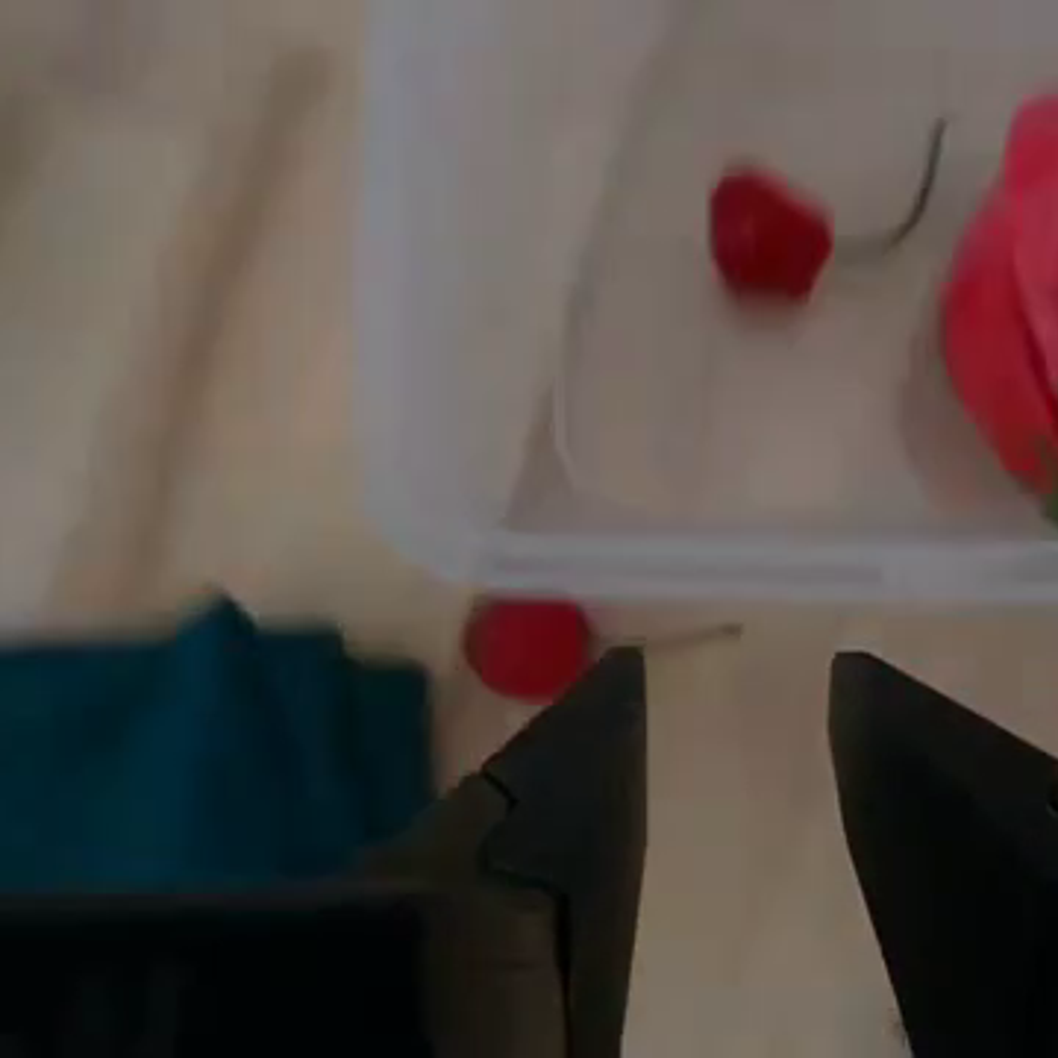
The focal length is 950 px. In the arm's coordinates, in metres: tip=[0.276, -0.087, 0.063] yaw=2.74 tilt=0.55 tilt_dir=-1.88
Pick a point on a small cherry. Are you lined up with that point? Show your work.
Small cherry: at (768, 227)
Going straight down, the gripper lands at: (732, 715)
Error right in the image ≈ 0.008 m
Error up in the image ≈ 0.087 m
Image right, in the arm's axes = (cos(yaw), sin(yaw)) = (cos(2.74), sin(2.74)) = (-0.920, 0.391)
Image up, in the arm's axes = (-sin(yaw), cos(yaw)) = (-0.391, -0.920)
Move = error right × image right + error up × image up = 0.008 × (-0.920, 0.391) + 0.087 × (-0.391, -0.920) = (-0.041, -0.077) m
Target = tip + move = (0.276, -0.087) + (-0.041, -0.077) = (0.235, -0.164) m
Distance to move = √((-0.041)² + (-0.077)²) = 0.087 m
Lined up (within 0.02 m)? 0.087 ≥ 0.02, so no
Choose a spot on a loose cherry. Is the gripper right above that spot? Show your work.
Loose cherry: at (530, 639)
Going straight down, the gripper lands at: (732, 715)
Error right in the image ≈ -0.039 m
Error up in the image ≈ 0.015 m
Image right, in the arm's axes = (cos(yaw), sin(yaw)) = (cos(2.74), sin(2.74)) = (-0.920, 0.391)
Image up, in the arm's axes = (-sin(yaw), cos(yaw)) = (-0.391, -0.920)
Move = error right × image right + error up × image up = -0.039 × (-0.920, 0.391) + 0.015 × (-0.391, -0.920) = (0.030, -0.029) m
Target = tip + move = (0.276, -0.087) + (0.030, -0.029) = (0.306, -0.116) m
Distance to move = √(0.030² + (-0.029)²) = 0.042 m
Lined up (within 0.02 m)? 0.042 ≥ 0.02, so no
